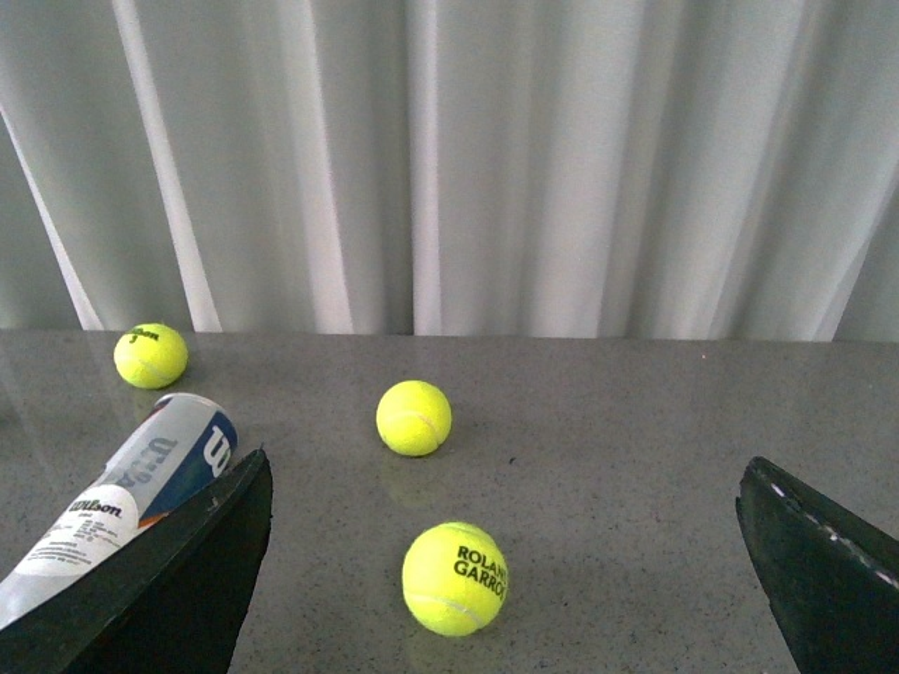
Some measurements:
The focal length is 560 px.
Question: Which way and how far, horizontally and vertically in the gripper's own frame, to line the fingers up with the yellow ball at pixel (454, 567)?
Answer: Move 0.6cm left and 21.3cm down.

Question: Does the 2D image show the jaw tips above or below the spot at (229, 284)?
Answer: The jaw tips appear below the spot at (229, 284) in the 2D image.

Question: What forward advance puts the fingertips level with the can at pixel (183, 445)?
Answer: 25.0cm ahead.

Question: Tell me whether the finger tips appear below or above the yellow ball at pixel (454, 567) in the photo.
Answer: The finger tips appear above the yellow ball at pixel (454, 567) in the photo.

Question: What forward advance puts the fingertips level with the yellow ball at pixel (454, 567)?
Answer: 14.6cm ahead.

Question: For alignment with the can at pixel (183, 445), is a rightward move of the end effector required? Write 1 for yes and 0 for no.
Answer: 0

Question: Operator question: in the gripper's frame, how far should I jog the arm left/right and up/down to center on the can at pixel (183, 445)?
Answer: It's 21.1cm left and 20.9cm down.

